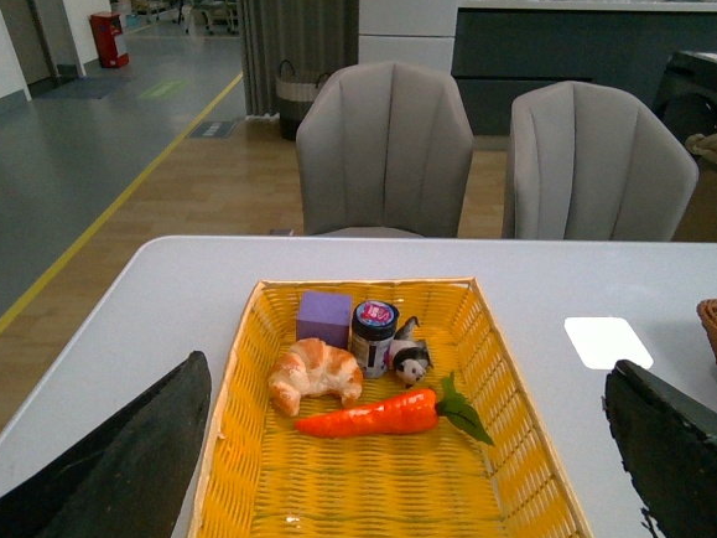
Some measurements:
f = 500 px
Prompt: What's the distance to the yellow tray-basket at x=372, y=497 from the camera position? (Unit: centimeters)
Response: The camera is 42.9 cm from the yellow tray-basket at x=372, y=497.

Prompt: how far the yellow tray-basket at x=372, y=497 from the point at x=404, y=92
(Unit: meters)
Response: Approximately 0.999 m.

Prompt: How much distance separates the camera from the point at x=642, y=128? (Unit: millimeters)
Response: Around 1136 mm.

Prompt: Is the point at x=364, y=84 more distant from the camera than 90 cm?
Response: yes

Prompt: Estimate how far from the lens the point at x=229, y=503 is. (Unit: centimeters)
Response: Looks like 38.5 cm.

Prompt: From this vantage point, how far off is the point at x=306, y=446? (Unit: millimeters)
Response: That's 471 mm.

